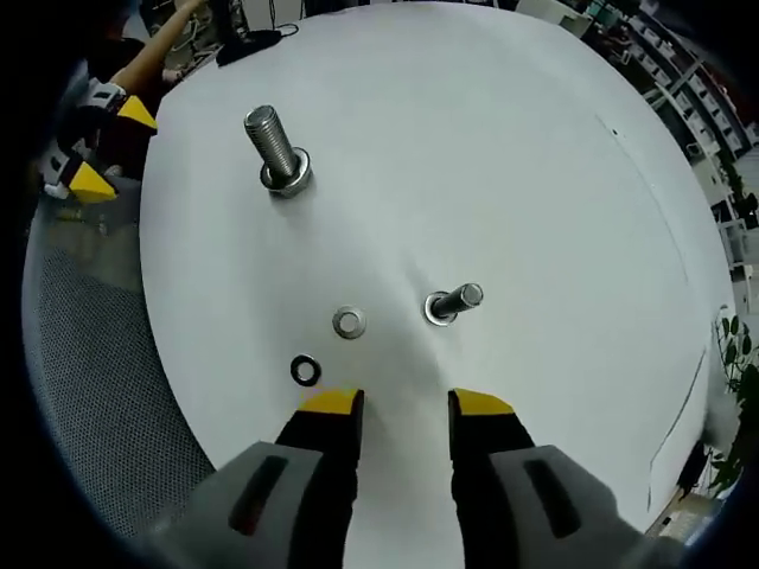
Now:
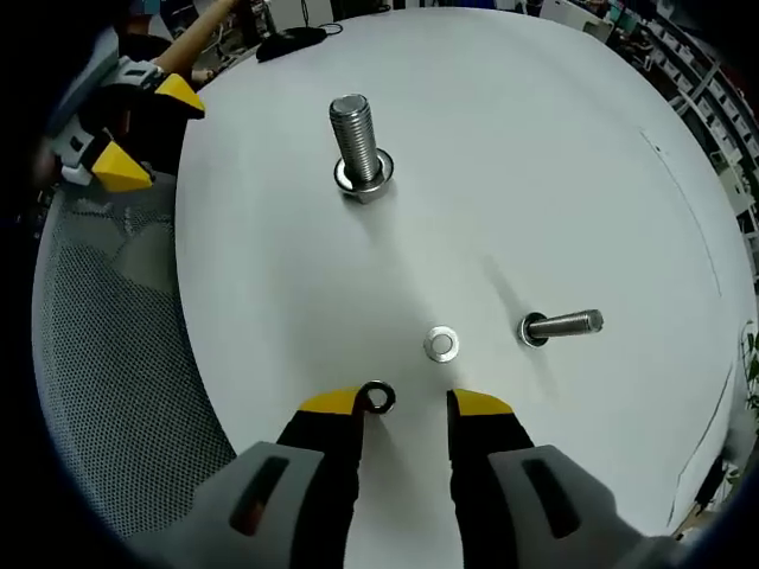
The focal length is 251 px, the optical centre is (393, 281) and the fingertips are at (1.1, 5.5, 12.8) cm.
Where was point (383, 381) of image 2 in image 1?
[309, 355]
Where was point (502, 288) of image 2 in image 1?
[411, 270]
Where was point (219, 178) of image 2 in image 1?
[176, 184]
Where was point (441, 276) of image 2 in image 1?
[351, 260]
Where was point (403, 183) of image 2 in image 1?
[324, 176]
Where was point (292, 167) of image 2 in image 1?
[233, 170]
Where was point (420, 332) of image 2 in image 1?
[330, 311]
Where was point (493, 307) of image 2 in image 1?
[402, 288]
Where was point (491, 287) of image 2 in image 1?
[401, 270]
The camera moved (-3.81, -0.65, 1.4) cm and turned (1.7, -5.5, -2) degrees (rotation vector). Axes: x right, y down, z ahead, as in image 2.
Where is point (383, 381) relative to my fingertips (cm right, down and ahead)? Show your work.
Same point in image 1: (309, 355)
Lens distortion: too large to triangulate
Depth ≈ 12.8 cm
Right of the camera ≈ -0.6 cm
Down from the camera ≈ 5.4 cm
From the fingertips = (right, down, depth) − fingertips = (-0.6, 5.4, 12.8) − (1.1, 5.5, 12.8) = (-1.7, -0.1, 0.0) cm
Between the fingers? yes
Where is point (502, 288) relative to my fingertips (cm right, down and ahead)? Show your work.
Same point in image 1: (411, 270)
Lens distortion: too large to triangulate
Depth ≈ 13.6 cm
Right of the camera ≈ 6.3 cm
Down from the camera ≈ 0.4 cm
From the fingertips = (right, down, depth) − fingertips = (6.3, 0.4, 13.6) − (1.1, 5.5, 12.8) = (5.2, -5.1, 0.8) cm
Between the fingers? no
